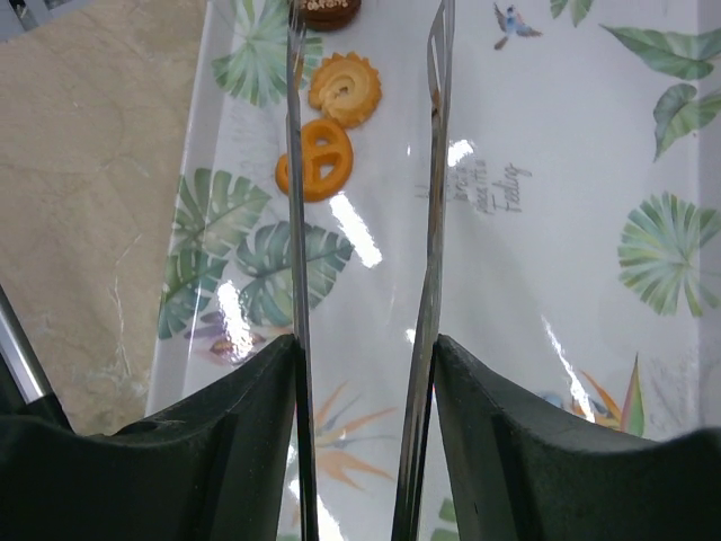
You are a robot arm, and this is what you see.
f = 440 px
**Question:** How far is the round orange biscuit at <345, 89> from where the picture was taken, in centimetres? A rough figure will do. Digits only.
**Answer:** 25

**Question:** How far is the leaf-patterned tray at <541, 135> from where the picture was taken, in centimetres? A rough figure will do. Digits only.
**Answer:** 26

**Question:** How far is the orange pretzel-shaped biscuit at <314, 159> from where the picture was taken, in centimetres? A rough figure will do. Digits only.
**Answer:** 24

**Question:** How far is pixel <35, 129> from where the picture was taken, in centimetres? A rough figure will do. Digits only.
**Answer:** 25

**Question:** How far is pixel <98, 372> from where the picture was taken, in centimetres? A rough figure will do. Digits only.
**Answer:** 23

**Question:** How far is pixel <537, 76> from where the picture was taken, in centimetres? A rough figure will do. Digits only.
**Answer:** 26

